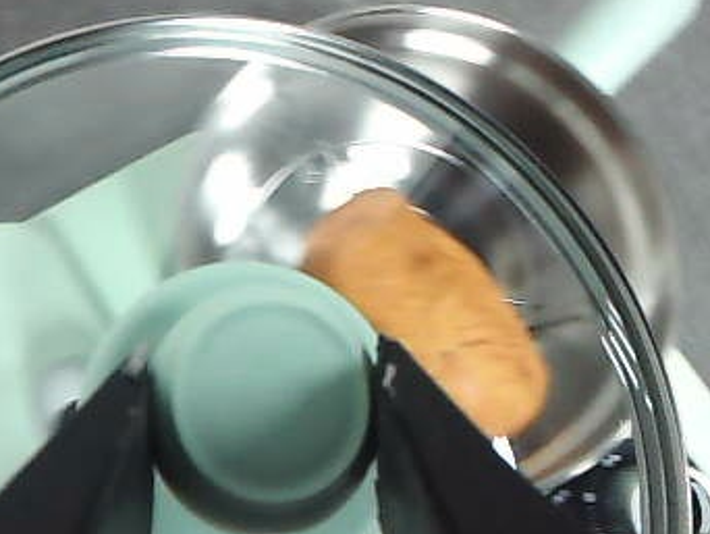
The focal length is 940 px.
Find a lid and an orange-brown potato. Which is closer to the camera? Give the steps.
Lid: at (9, 246), depth ≈ 32.6 cm
Orange-brown potato: at (420, 287), depth ≈ 26.5 cm
Comparison: 26.5 < 32.6
Answer: orange-brown potato
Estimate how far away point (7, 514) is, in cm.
8.3
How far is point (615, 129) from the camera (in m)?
0.302
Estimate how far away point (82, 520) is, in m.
0.083
